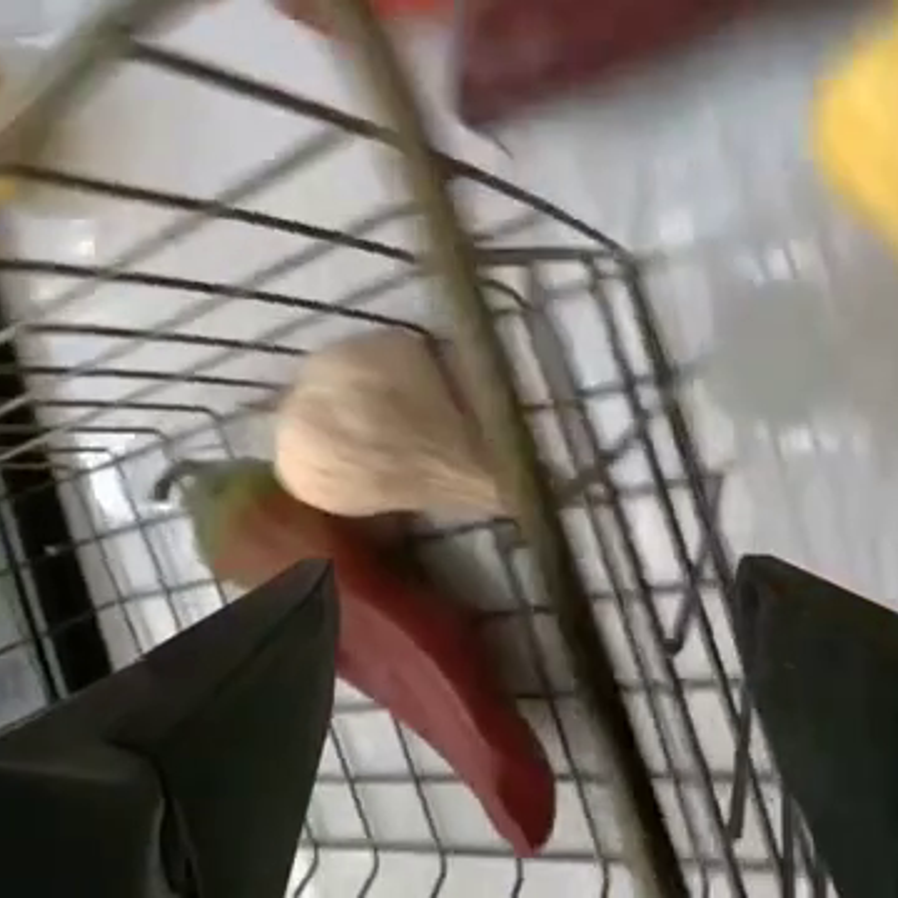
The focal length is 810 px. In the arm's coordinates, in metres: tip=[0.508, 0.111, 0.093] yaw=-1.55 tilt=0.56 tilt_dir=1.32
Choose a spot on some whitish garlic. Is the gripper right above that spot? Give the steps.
Whitish garlic: at (380, 430)
Spot straight below the gripper: (711, 470)
Offset right in the image: about -0.070 m
Offset up in the image: about 0.008 m
Image right, in the arm's axes = (cos(yaw), sin(yaw)) = (cos(-1.55), sin(-1.55)) = (0.021, -1.000)
Image up, in the arm's axes = (-sin(yaw), cos(yaw)) = (1.000, 0.021)
Move = offset right * image right + offset up * image up = -0.070 * (0.021, -1.000) + 0.008 * (1.000, 0.021) = (0.007, 0.070) m
New position = tip + move = (0.508, 0.111) + (0.007, 0.070) = (0.515, 0.181) m
Distance to move = sqrt(0.007^2 + 0.070^2) = 0.070 m
Lined up (within 0.02 m)? 0.070 >= 0.02, so no
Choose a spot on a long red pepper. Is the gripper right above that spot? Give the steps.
Long red pepper: at (402, 654)
Spot straight below the gripper: (711, 470)
Offset right in the image: about -0.062 m
Offset up in the image: about -0.046 m
Image right, in the arm's axes = (cos(yaw), sin(yaw)) = (cos(-1.55), sin(-1.55)) = (0.021, -1.000)
Image up, in the arm's axes = (-sin(yaw), cos(yaw)) = (1.000, 0.021)
Move = offset right * image right + offset up * image up = -0.062 * (0.021, -1.000) + (-0.046) * (1.000, 0.021) = (-0.047, 0.061) m
New position = tip + move = (0.508, 0.111) + (-0.047, 0.061) = (0.461, 0.172) m
Distance to move = sqrt((-0.047)^2 + 0.061^2) = 0.077 m
Lined up (within 0.02 m)? 0.077 >= 0.02, so no
